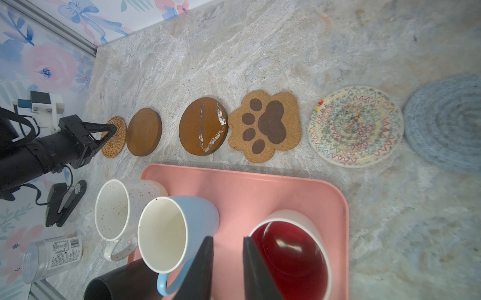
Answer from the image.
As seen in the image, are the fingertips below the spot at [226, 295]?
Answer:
nope
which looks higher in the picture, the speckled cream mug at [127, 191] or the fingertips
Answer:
the speckled cream mug at [127, 191]
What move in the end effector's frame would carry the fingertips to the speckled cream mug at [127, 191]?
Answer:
left 16.1cm, down 8.3cm, forward 14.5cm
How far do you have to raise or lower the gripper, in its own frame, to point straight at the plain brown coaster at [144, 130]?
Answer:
down 5.5cm
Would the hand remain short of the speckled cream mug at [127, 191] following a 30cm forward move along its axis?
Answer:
nope
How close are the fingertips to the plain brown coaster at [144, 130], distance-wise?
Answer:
about 38.7cm
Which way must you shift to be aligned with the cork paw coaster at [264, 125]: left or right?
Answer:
right
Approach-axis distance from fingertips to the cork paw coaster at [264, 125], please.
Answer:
about 21.2cm
